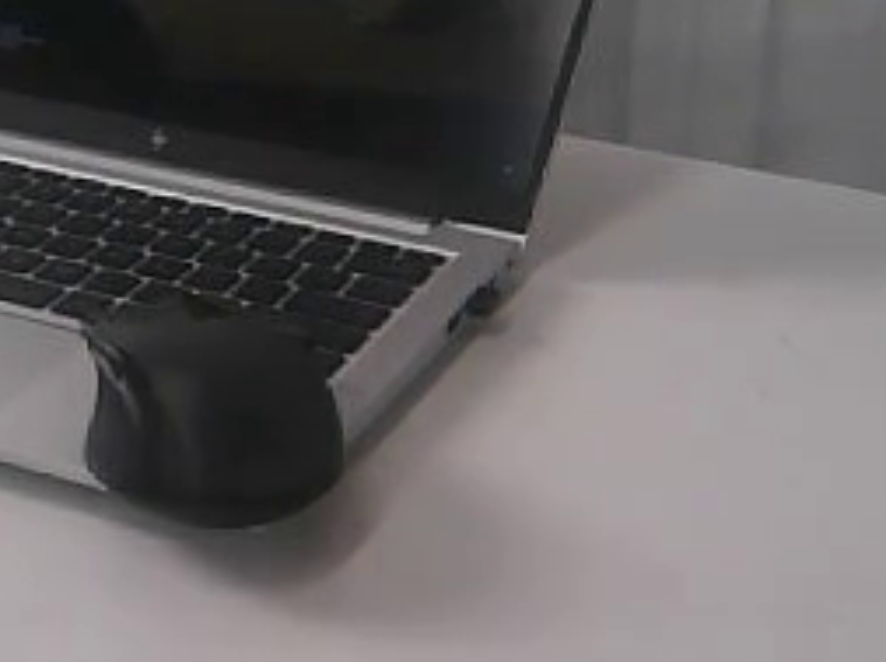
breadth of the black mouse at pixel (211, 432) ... 6.4 centimetres.
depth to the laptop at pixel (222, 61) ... 64.0 centimetres.
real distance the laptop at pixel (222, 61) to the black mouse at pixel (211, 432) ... 25.2 centimetres.
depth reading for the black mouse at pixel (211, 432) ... 44.0 centimetres.
